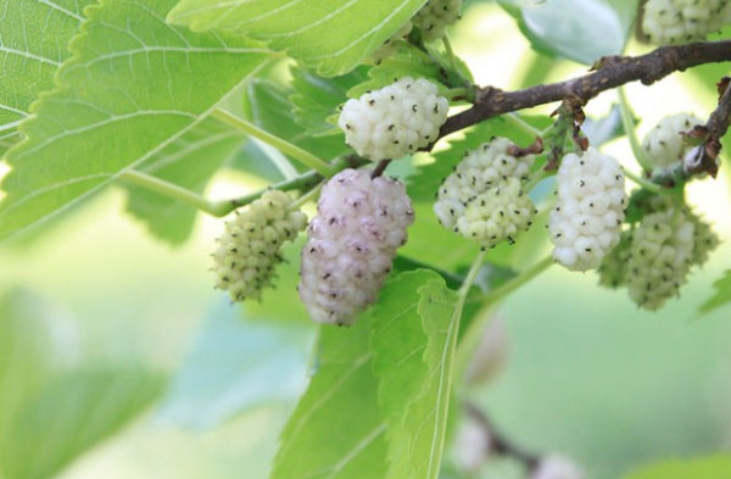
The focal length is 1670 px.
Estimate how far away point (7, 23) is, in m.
0.229
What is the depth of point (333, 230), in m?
0.230
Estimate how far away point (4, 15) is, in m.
0.230
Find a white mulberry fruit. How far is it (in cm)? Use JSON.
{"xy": [352, 244], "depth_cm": 23.0}
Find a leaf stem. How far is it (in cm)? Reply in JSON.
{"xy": [487, 312], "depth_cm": 28.8}
